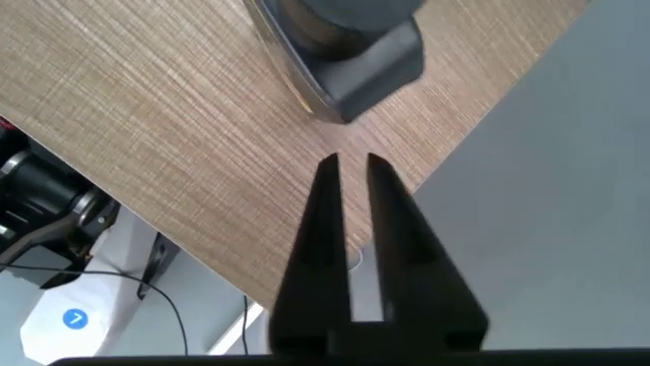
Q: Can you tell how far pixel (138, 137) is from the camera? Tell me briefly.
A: 7.2 inches from the camera.
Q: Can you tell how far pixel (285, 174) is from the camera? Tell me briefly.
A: 7.7 inches from the camera.
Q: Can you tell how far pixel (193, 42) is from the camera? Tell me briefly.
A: 7.0 inches from the camera.
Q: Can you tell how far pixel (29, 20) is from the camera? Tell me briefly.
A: 6.6 inches from the camera.
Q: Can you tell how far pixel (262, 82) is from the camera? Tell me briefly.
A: 7.3 inches from the camera.
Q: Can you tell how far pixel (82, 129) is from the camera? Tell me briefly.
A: 7.1 inches from the camera.
